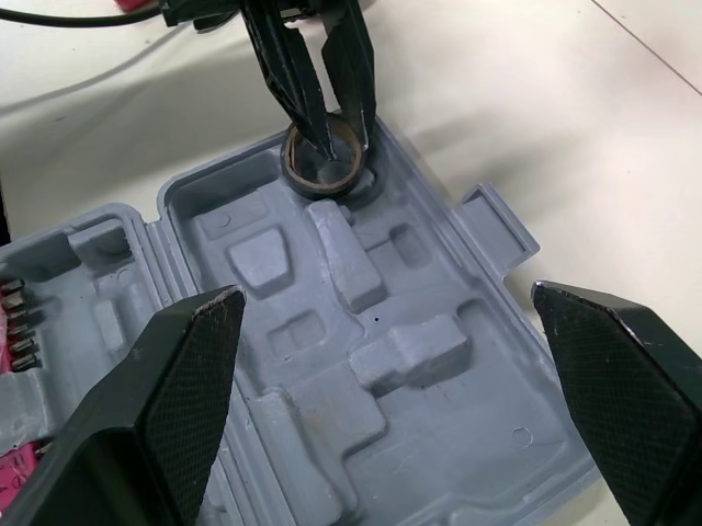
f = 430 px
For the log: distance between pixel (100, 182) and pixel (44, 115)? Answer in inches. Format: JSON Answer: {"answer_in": 2.7}
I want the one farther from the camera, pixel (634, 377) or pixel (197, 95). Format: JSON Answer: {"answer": "pixel (197, 95)"}
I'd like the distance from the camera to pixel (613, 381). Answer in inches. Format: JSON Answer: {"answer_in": 2.8}
